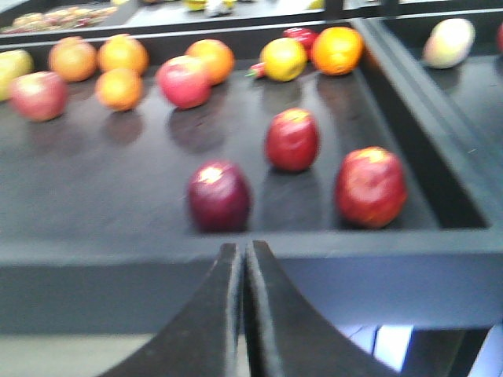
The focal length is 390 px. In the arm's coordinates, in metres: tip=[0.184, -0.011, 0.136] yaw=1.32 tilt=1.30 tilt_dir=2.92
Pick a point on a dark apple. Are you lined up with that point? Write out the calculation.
Dark apple: at (218, 197)
Spot straight below the gripper: below the image
Error right in the image ≈ -0.033 m
Error up in the image ≈ 0.230 m
Image right, in the arm's axes = (cos(yaw), sin(yaw)) = (cos(1.32), sin(1.32)) = (0.248, 0.969)
Image up, in the arm's axes = (-sin(yaw), cos(yaw)) = (-0.969, 0.248)
Move = error right * image right + error up * image up = -0.033 * (0.248, 0.969) + 0.230 * (-0.969, 0.248) = (-0.231, 0.025) m
Target = tip + move = (0.184, -0.011) + (-0.231, 0.025) = (-0.047, 0.014) m
Distance to move = sqrt((-0.231)^2 + 0.025^2) = 0.232 m
Lined up (within 0.02 m)? 0.232 >= 0.02, so no
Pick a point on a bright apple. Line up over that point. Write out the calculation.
Bright apple: at (371, 188)
Spot straight below the gripper: below the image
Error right in the image ≈ 0.124 m
Error up in the image ≈ 0.228 m
Image right, in the arm's axes = (cos(yaw), sin(yaw)) = (cos(1.32), sin(1.32)) = (0.248, 0.969)
Image up, in the arm's axes = (-sin(yaw), cos(yaw)) = (-0.969, 0.248)
Move = error right * image right + error up * image up = 0.124 * (0.248, 0.969) + 0.228 * (-0.969, 0.248) = (-0.190, 0.177) m
Target = tip + move = (0.184, -0.011) + (-0.190, 0.177) = (-0.006, 0.166) m
Distance to move = sqrt((-0.190)^2 + 0.177^2) = 0.260 m
Lined up already (within 0.02 m)? 0.260 >= 0.02, so no
